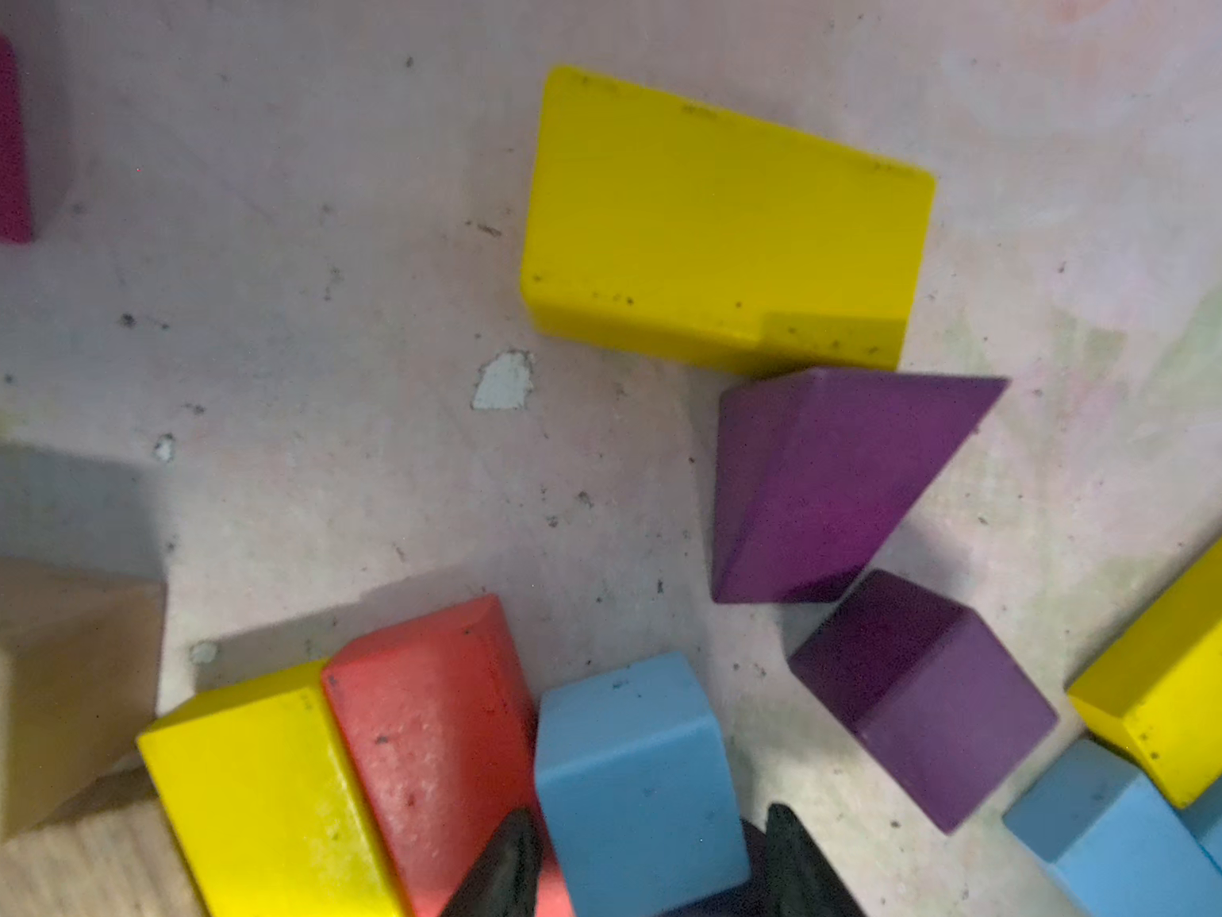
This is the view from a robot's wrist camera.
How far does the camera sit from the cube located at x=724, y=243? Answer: Depth: 7.4 centimetres.
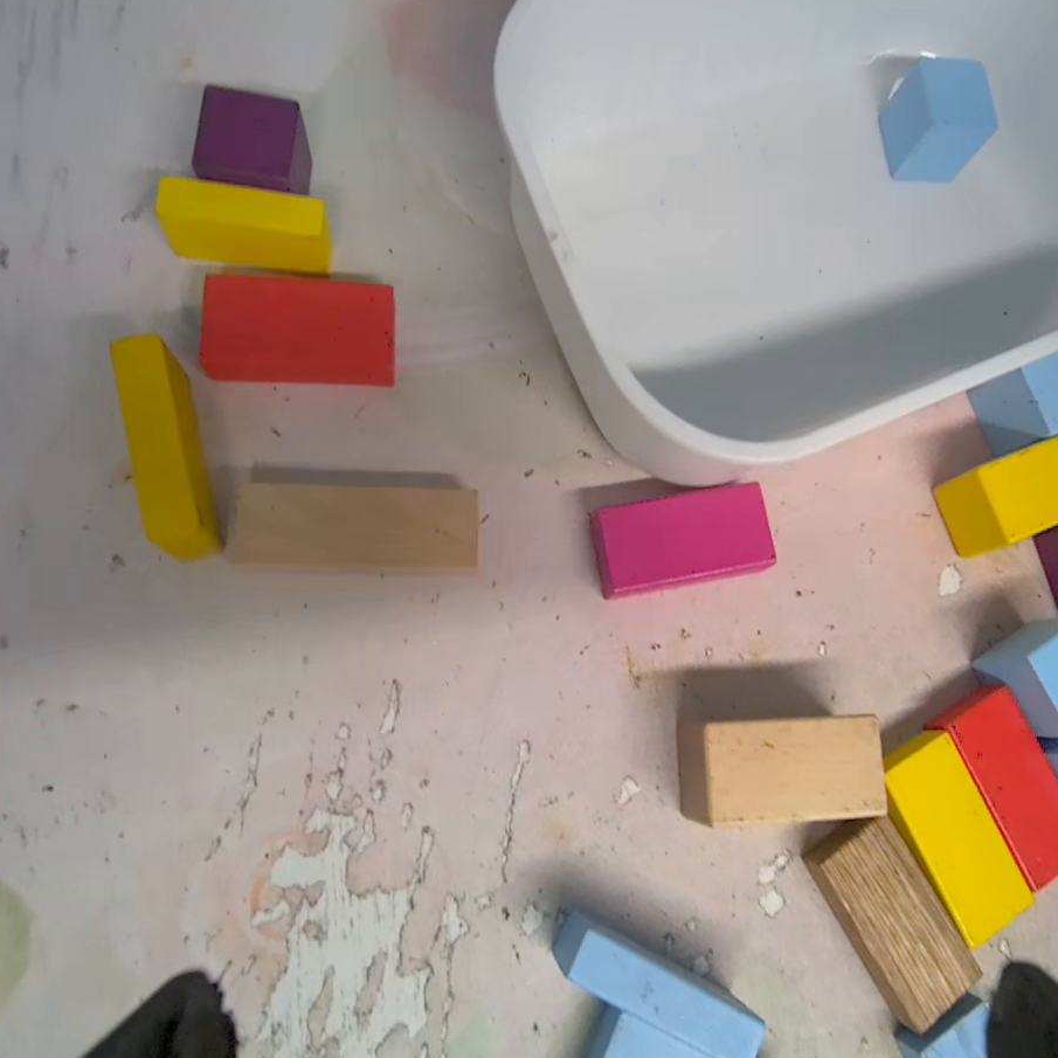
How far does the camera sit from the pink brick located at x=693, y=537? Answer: Depth: 26.7 centimetres.
